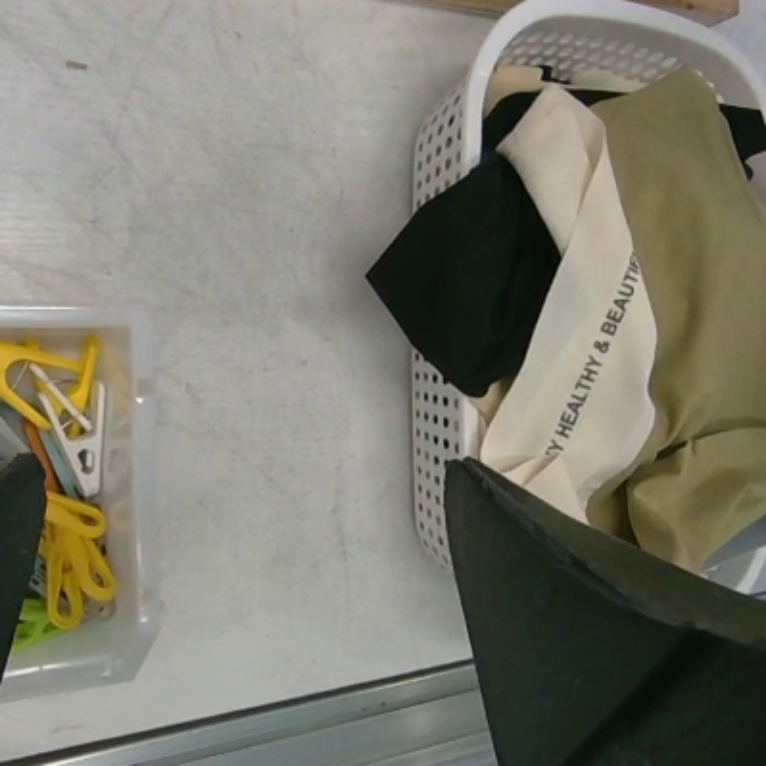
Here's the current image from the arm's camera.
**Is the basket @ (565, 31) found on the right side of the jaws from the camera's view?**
yep

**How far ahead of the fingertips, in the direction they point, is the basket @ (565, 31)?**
326 mm

